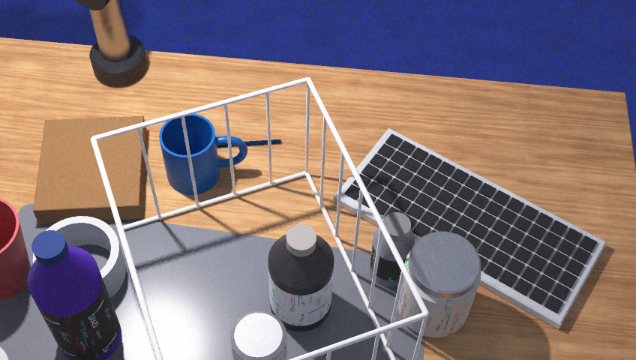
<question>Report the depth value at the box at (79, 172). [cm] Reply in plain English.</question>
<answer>103.6 centimeters.</answer>
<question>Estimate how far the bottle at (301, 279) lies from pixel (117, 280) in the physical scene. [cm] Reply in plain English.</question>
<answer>It comes to 23.0 centimeters.</answer>
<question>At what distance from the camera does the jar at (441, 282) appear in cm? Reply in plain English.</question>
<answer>Its depth is about 87.6 centimeters.</answer>
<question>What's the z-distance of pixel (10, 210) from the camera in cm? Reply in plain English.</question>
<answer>Estimated at 92.3 centimeters.</answer>
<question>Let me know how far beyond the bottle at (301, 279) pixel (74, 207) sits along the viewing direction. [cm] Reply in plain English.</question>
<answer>Roughly 13.9 centimeters farther from the camera.</answer>
